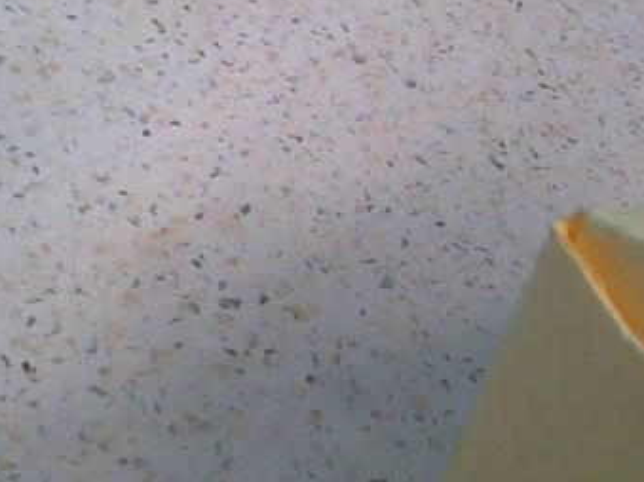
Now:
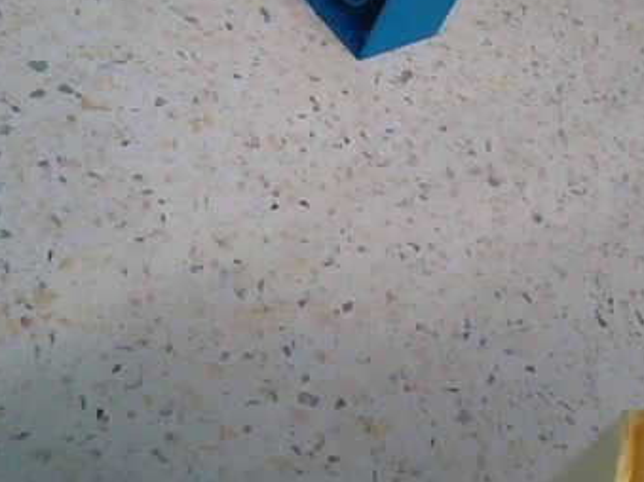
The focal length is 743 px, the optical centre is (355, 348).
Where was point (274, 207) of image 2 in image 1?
[146, 134]
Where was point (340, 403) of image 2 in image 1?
[263, 299]
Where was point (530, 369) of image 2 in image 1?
[441, 224]
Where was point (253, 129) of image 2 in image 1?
[104, 65]
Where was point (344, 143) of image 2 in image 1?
[200, 56]
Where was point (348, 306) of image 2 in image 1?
[246, 208]
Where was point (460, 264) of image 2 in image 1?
[346, 144]
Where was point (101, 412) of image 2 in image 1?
[27, 365]
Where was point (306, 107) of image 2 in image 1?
[152, 31]
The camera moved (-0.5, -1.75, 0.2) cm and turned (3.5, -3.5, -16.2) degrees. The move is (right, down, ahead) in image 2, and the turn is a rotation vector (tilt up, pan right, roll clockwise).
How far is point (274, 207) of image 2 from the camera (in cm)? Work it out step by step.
Same point in image 1: (146, 134)
Lens distortion: small
With the camera's turn undone = (146, 134) rotated by (-3.5, 3.5, 16.2) degrees = (256, 142)
Parallax in y = 142 - 207 = -65 px
Pixels from centre = 142 - 348 = -206 px
Depth = (focal length * move down - pixels from centre * move ahead) / parallax = (743 * (-1.75) - (-206) * 0.2) / (-65) = (-1300.25 - (-41.2)) / (-65) = -1259.05 / (-65) = 19.4 cm
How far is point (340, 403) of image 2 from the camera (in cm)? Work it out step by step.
Same point in image 1: (263, 299)
Lens distortion: small
With the camera's turn undone = (263, 299) rotated by (-3.5, 3.5, 16.2) degrees = (319, 327)
Parallax in y = 327 - 403 = -76 px
Pixels from centre = 327 - 348 = -21 px
Depth = (focal length * move down - pixels from centre * move ahead) / parallax = (743 * (-1.75) - (-21) * 0.2) / (-76) = (-1300.25 - (-4.2)) / (-76) = -1296.05 / (-76) = 17.1 cm
